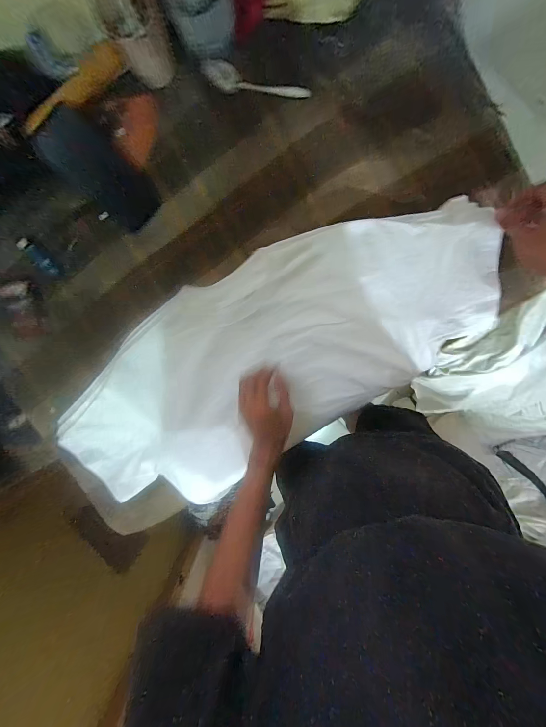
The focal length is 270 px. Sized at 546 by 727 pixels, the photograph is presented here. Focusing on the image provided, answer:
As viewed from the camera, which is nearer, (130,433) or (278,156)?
(278,156)

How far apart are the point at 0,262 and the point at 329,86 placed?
658 mm

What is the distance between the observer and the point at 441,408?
918mm

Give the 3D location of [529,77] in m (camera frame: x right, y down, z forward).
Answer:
(0.436, -0.486, 0.461)

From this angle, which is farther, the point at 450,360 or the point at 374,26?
the point at 450,360

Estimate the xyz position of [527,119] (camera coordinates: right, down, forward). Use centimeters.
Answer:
(46.7, -44.6, 49.8)

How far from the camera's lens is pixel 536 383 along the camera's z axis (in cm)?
67.4

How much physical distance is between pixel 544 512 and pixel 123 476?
1.01 m

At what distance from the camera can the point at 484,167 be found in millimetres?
458

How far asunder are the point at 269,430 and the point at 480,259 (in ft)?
1.47

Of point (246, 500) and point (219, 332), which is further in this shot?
point (219, 332)

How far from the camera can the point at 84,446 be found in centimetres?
55.6

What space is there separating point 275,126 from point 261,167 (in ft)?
0.22

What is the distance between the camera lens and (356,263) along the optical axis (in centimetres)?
47.5

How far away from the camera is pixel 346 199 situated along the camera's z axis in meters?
0.50

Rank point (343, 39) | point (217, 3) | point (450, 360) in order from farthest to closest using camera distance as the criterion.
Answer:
point (450, 360) > point (343, 39) > point (217, 3)

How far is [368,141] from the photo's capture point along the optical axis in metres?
0.47

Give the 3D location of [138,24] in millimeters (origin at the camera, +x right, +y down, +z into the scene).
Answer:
(-184, -462, 373)

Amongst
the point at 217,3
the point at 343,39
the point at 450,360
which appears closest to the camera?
the point at 217,3

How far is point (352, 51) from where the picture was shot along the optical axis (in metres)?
0.44

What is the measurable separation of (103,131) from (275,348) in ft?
1.48

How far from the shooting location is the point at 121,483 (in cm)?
55.3

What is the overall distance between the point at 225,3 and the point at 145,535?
934mm
